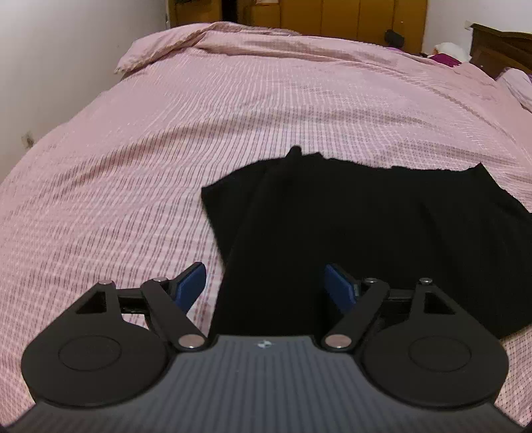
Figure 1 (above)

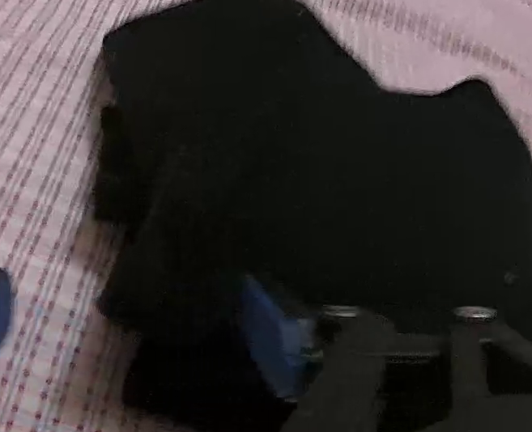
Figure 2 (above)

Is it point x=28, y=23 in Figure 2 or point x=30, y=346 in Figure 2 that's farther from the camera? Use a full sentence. Of the two, point x=28, y=23 in Figure 2 and point x=30, y=346 in Figure 2, the farther is point x=28, y=23 in Figure 2.
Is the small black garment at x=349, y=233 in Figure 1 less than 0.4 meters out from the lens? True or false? True
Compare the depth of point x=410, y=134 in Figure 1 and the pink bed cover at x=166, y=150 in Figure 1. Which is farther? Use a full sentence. Ranking point x=410, y=134 in Figure 1 and the pink bed cover at x=166, y=150 in Figure 1 by depth, the farther comes out as point x=410, y=134 in Figure 1.
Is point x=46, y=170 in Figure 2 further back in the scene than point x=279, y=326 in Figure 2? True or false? True
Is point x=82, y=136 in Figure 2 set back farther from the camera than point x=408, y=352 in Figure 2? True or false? True
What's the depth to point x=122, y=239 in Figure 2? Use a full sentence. The z-distance from the camera to point x=122, y=239 in Figure 2 is 0.223 meters.
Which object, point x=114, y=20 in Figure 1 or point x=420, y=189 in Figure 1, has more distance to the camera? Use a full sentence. Between point x=114, y=20 in Figure 1 and point x=420, y=189 in Figure 1, the more distant from the lens is point x=114, y=20 in Figure 1.
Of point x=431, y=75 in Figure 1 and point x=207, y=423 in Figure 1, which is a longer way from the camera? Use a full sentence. Of the two, point x=431, y=75 in Figure 1 and point x=207, y=423 in Figure 1, the farther is point x=431, y=75 in Figure 1.
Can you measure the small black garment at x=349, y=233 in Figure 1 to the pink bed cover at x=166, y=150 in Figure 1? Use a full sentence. The actual distance between the small black garment at x=349, y=233 in Figure 1 and the pink bed cover at x=166, y=150 in Figure 1 is close to 0.253 meters.
